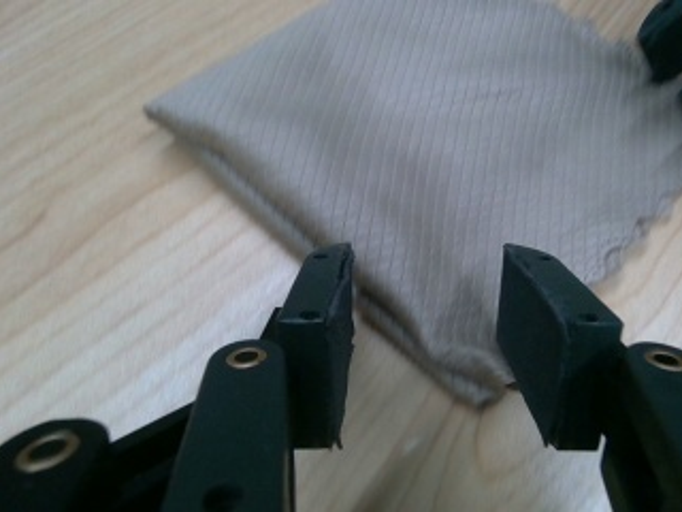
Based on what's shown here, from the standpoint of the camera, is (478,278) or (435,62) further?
(435,62)

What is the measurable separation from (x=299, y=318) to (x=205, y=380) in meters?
0.016

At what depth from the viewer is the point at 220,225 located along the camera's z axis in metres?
0.130

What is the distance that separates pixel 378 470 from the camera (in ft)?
0.324

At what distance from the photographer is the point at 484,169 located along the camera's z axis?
0.375 feet

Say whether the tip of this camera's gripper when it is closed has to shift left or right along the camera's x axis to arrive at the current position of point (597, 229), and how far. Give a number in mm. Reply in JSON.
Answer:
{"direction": "right", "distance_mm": 46}

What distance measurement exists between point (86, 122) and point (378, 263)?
0.110 m

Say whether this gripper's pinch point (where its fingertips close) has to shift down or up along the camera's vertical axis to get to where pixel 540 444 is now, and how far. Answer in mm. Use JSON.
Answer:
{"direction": "down", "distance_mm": 34}

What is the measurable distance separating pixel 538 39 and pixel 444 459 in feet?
0.438

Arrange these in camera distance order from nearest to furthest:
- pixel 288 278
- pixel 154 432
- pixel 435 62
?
pixel 154 432 → pixel 288 278 → pixel 435 62

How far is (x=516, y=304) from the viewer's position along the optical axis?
82 mm

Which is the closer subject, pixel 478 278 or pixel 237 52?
pixel 478 278

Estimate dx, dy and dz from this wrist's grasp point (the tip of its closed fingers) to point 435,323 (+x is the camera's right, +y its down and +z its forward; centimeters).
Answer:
(0.3, 0.8, -0.4)

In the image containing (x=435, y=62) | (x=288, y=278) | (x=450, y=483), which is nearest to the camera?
(x=450, y=483)

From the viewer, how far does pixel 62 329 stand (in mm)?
120

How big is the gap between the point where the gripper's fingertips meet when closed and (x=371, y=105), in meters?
0.058

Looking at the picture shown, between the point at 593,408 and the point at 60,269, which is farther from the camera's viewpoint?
the point at 60,269

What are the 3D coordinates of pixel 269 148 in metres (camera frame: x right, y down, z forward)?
(-0.019, -0.029, 0.128)

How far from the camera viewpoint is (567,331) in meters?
0.065

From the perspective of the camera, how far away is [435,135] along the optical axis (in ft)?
0.409

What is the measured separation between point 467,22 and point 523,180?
0.234 feet

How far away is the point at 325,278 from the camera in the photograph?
0.083 meters

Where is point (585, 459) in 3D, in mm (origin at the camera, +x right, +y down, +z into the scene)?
(53, 44, 96)

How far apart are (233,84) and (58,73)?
6.9cm

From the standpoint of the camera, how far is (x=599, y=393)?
6.6 cm

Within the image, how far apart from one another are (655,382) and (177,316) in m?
0.102

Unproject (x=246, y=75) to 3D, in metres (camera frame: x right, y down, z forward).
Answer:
(-0.028, -0.054, 0.141)
